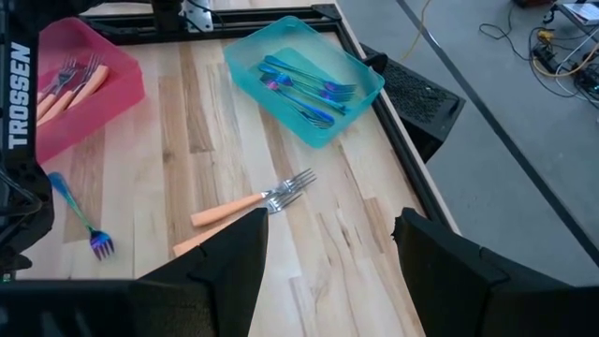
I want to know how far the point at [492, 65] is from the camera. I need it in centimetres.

235.6 cm

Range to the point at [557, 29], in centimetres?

273.6 cm

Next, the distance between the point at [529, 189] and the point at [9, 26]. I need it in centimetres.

215.8 cm

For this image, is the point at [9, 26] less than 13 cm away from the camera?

no

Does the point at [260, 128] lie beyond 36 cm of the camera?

yes

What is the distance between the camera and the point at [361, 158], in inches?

21.8 in

